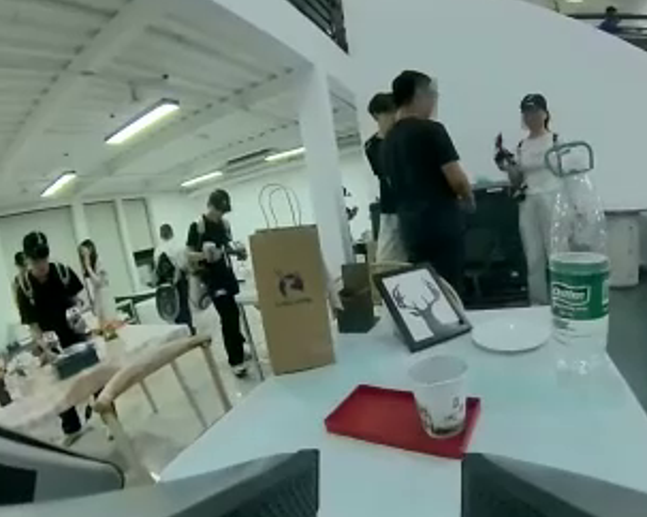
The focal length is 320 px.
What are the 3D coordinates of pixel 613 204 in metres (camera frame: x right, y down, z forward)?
(2.689, -0.615, 2.289)

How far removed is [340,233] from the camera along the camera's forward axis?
2.938 m

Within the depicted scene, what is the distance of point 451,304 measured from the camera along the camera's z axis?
2.160ft

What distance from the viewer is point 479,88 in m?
2.782

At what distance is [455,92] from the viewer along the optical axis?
9.514 ft

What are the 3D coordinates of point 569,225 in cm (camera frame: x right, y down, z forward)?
(32.7, -5.4, 35.7)

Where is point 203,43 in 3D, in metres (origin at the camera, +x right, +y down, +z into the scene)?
(-1.060, -1.803, 2.533)

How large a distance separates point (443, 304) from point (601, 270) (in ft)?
1.170

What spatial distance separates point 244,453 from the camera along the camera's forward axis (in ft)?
1.307

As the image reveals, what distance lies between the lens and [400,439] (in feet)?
1.131

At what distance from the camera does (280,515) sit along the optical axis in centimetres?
7.2

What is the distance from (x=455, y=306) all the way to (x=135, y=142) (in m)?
5.106

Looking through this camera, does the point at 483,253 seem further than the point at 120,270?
No

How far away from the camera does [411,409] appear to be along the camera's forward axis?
40.9 centimetres

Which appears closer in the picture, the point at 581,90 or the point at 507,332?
the point at 507,332

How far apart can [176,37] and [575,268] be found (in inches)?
120.04

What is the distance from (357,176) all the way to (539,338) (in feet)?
12.604

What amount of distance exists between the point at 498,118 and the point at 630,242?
173.1 cm

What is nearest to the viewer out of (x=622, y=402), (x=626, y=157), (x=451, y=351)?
(x=622, y=402)

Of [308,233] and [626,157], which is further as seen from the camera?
[626,157]

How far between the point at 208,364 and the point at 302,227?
57.6 centimetres

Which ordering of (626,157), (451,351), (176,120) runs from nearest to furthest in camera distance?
(451,351) → (626,157) → (176,120)

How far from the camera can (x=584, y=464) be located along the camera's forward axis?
0.214 m
